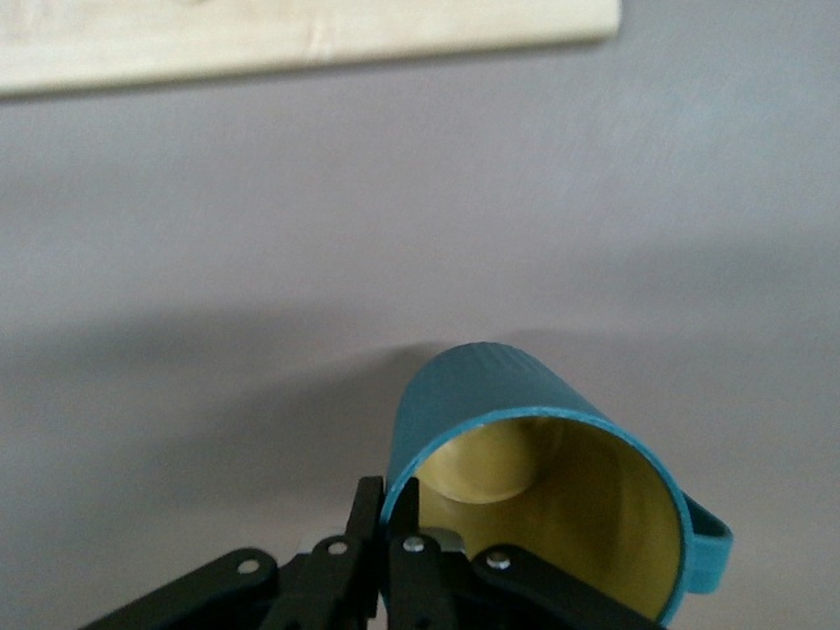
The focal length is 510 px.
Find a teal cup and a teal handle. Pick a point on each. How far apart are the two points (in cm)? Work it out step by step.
Teal cup: at (517, 462), depth ≈ 21.8 cm
Teal handle: at (713, 537), depth ≈ 14.8 cm
Offset in the image plane ≈ 4.5 cm
Depth offset = 21.8 - 14.8 = 7.0 cm
Straight-line distance = sqrt(offset in the image plane^2 + depth offset^2) = sqrt(4.5^2 + 7.0^2) = 8.3 cm
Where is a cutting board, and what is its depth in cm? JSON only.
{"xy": [59, 45], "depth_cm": 23.0}
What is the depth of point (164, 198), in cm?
26.2
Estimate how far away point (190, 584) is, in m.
0.102
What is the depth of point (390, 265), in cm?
27.0
